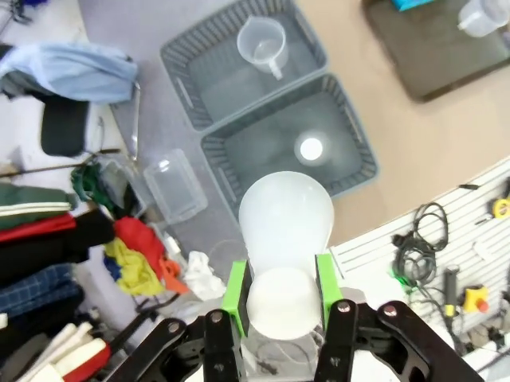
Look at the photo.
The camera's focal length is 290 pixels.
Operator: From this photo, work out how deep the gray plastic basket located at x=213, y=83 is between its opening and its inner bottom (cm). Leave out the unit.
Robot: 11
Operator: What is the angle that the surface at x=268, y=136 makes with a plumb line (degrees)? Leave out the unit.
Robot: 89
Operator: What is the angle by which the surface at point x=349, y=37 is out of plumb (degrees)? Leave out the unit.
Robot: 90
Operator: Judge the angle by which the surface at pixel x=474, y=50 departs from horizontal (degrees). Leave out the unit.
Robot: 1
